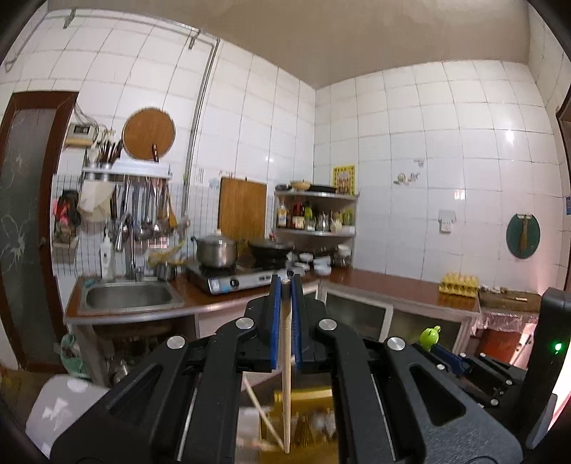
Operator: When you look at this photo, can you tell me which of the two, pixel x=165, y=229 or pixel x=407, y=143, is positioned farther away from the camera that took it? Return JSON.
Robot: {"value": "pixel x=407, y=143"}
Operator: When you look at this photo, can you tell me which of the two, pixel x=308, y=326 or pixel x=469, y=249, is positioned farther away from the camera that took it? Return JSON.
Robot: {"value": "pixel x=469, y=249"}
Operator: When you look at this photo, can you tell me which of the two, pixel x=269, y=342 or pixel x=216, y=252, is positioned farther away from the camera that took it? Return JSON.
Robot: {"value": "pixel x=216, y=252"}
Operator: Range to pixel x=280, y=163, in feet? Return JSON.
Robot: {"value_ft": 6.5}
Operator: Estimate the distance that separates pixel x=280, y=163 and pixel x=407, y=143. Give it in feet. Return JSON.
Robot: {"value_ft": 3.8}
